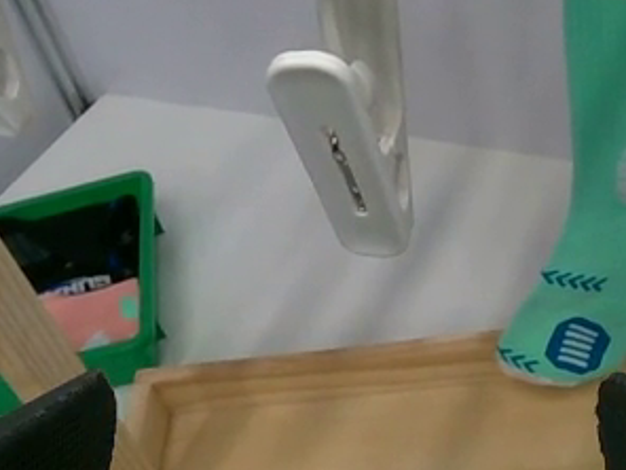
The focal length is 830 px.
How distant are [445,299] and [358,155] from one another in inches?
23.73

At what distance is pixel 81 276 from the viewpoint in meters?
0.84

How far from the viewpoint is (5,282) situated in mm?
454

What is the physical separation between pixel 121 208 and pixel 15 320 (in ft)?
1.22

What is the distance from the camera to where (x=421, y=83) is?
2.846ft

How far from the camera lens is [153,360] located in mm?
732

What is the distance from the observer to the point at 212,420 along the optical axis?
691 millimetres

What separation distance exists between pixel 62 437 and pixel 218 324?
0.66 meters

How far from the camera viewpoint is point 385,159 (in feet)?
0.49

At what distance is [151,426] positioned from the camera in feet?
2.18

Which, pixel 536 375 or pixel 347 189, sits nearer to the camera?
pixel 347 189

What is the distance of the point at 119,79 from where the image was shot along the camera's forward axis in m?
1.10

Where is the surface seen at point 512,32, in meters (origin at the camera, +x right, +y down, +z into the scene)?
(0.186, -0.187, 0.771)

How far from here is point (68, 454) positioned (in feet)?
0.41

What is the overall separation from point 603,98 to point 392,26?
13.60 inches

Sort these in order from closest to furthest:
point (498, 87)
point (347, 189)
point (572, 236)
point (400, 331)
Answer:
point (347, 189)
point (572, 236)
point (400, 331)
point (498, 87)

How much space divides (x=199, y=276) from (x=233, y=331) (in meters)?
0.09

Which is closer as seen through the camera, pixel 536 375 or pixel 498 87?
pixel 536 375

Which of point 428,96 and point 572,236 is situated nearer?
point 572,236

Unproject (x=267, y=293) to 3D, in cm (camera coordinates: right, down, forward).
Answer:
(-4.3, 5.6, 79.1)

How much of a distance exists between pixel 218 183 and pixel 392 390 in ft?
1.18

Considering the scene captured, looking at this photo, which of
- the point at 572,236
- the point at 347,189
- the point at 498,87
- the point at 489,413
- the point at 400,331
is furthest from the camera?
the point at 498,87

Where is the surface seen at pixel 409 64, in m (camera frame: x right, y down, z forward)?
(0.099, -0.173, 0.855)
